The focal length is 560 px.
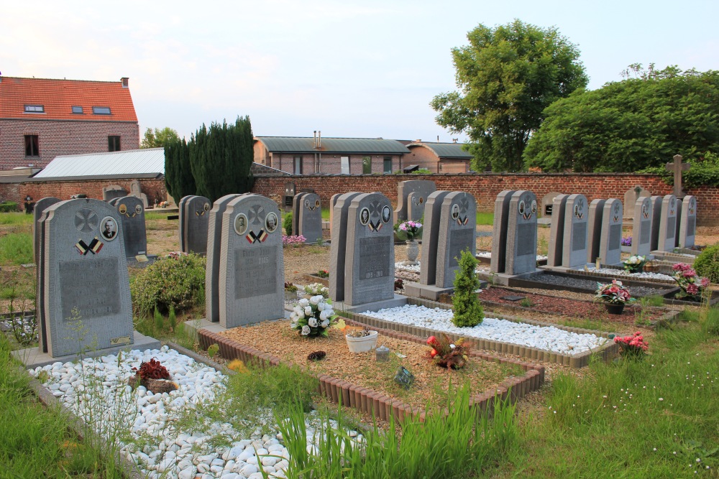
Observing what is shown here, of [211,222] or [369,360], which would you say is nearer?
[369,360]

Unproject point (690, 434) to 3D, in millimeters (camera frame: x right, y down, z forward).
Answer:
(1994, 1177, 3352)

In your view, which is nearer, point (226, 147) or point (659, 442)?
point (659, 442)

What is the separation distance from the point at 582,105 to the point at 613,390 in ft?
73.1

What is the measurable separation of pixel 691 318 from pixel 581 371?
2.75 m

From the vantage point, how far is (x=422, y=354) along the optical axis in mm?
4902

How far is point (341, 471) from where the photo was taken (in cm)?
263

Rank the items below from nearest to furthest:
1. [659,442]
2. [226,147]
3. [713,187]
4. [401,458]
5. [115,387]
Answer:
[401,458], [659,442], [115,387], [713,187], [226,147]

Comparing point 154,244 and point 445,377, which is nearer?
point 445,377

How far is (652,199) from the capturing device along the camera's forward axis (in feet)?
40.5

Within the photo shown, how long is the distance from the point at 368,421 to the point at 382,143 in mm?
39830

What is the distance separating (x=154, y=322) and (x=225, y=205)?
5.06 ft

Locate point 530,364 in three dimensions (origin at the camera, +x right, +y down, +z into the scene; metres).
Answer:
(1.40, 1.03, 4.56)

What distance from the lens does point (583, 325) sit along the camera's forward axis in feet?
20.6

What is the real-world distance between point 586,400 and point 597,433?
423 mm

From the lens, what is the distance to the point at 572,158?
2439cm

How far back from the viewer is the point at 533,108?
94.8 feet

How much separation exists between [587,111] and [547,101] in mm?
5607

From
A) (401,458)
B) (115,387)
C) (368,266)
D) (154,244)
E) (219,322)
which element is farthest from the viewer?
(154,244)

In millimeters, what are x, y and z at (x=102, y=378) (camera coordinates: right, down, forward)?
(-1834, 995, 3971)

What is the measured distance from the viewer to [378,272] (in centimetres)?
729

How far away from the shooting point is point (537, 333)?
5.95m

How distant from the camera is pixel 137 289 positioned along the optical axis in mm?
6930
